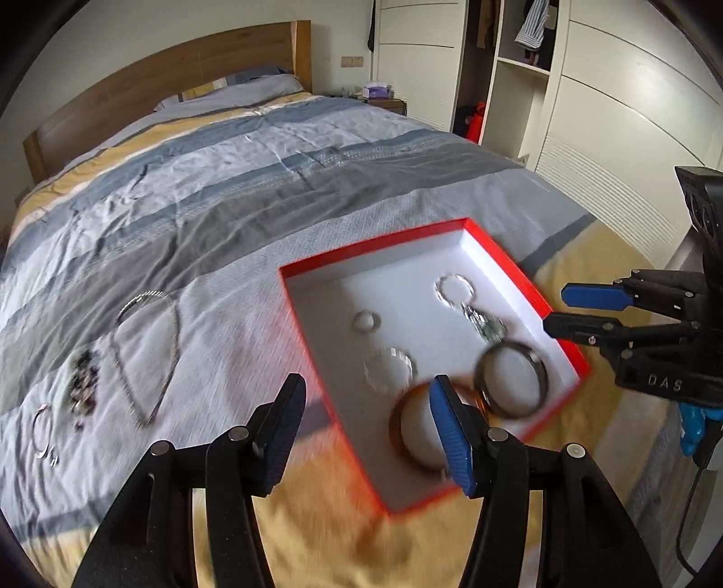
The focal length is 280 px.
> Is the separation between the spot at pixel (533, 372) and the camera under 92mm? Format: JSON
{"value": false}
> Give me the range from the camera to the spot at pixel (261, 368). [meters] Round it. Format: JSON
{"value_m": 0.21}
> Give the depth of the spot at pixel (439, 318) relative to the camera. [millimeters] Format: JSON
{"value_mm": 246}
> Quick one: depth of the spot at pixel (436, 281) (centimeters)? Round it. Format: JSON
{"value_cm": 27}
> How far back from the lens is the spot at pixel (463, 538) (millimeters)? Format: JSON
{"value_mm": 132}
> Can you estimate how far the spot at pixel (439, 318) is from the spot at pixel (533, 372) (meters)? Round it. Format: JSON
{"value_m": 0.10}
